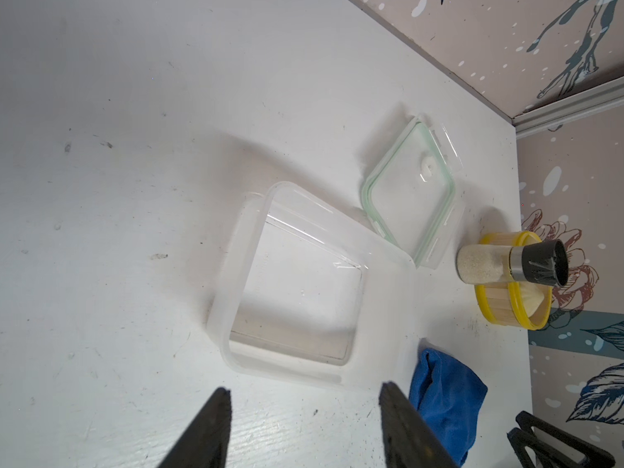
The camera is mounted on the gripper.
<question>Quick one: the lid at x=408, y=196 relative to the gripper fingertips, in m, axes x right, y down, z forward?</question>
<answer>(0.160, -0.111, 0.321)</answer>
